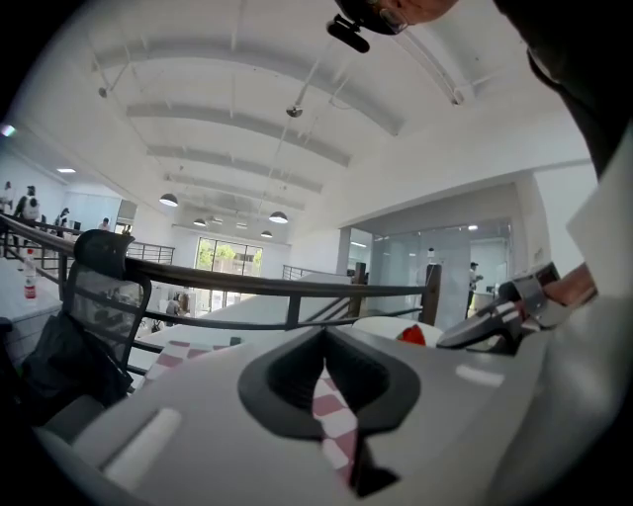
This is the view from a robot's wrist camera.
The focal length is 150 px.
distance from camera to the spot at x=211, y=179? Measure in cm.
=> 397.2cm.
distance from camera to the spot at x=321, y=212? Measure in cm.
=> 442.3cm.
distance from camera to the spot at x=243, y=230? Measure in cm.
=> 557.5cm.
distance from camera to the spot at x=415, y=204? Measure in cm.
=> 197.5cm.
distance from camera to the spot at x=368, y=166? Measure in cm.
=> 276.7cm.
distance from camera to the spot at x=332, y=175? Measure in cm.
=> 391.8cm.
